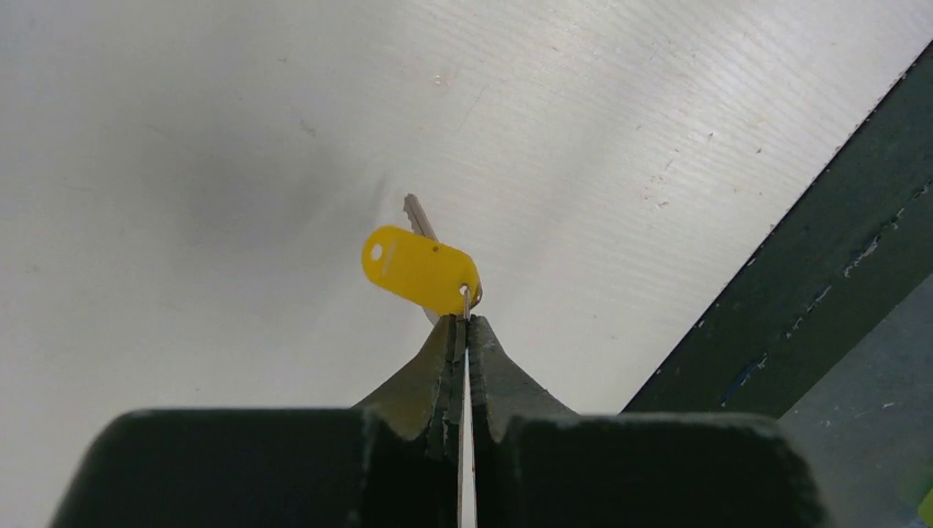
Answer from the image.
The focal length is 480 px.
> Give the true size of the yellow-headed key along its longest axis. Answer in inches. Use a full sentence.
The length of the yellow-headed key is about 1.5 in.
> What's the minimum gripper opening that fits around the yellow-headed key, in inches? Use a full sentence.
The width of the yellow-headed key is 0.8 in.
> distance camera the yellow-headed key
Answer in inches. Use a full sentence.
From where the picture was taken, the yellow-headed key is about 5.8 in away.
